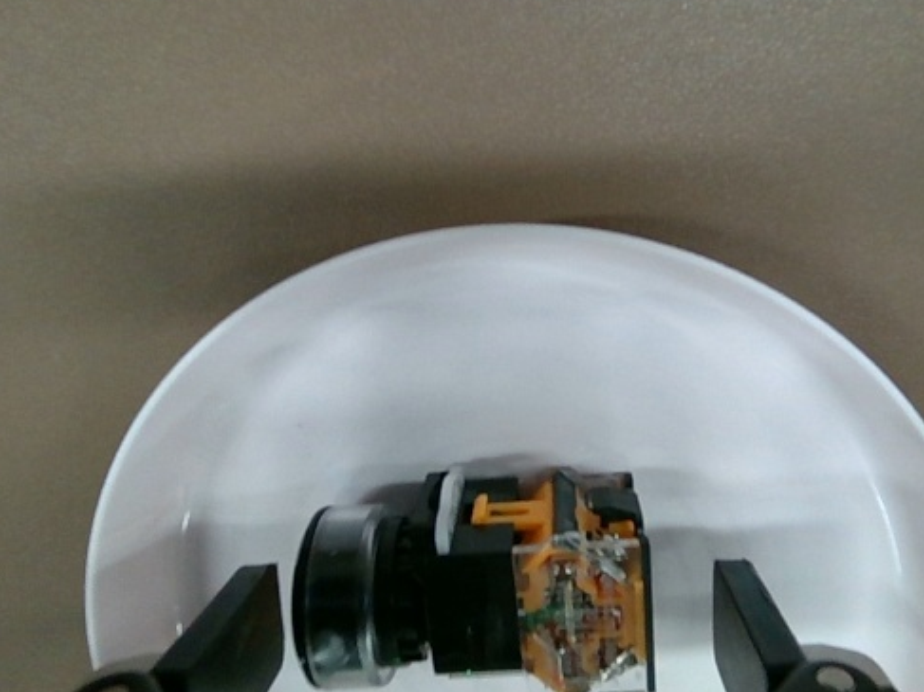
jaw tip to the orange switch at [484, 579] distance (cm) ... 3
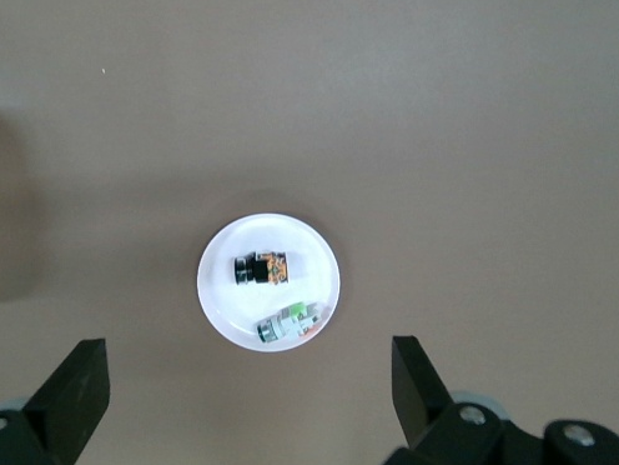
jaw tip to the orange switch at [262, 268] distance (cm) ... 45
